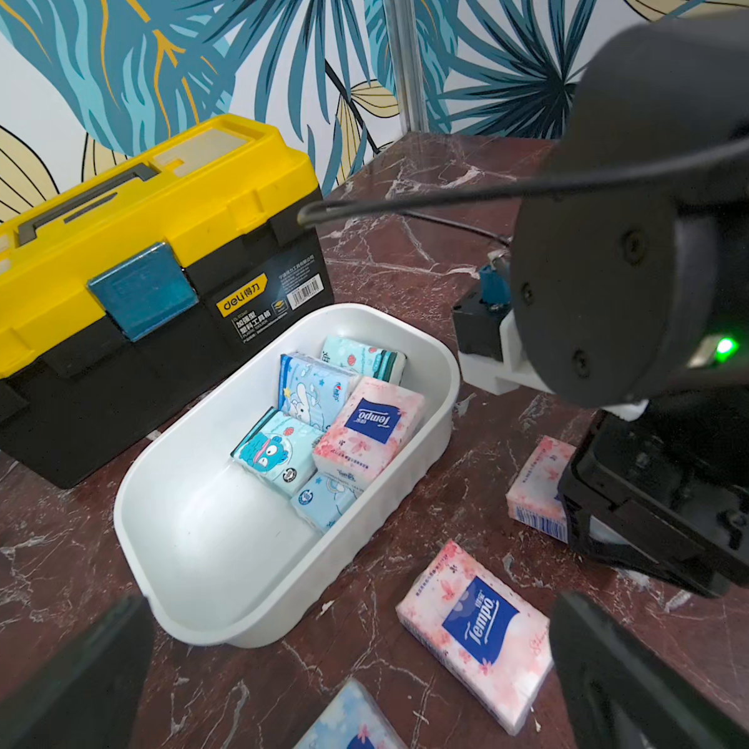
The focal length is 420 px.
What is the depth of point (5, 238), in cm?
36.9
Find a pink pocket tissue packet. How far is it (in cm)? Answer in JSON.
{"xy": [482, 630], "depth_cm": 22.3}
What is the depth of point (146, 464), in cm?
31.8
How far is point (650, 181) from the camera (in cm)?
7.2
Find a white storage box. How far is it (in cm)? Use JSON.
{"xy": [232, 565], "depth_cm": 31.0}
